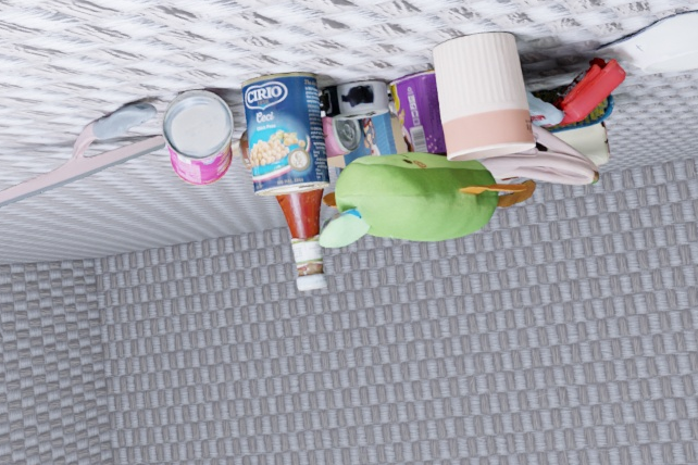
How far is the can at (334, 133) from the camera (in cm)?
120.5
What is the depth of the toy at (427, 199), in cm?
97.5
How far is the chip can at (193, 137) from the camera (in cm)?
105.6
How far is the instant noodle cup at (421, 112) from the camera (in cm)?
108.0
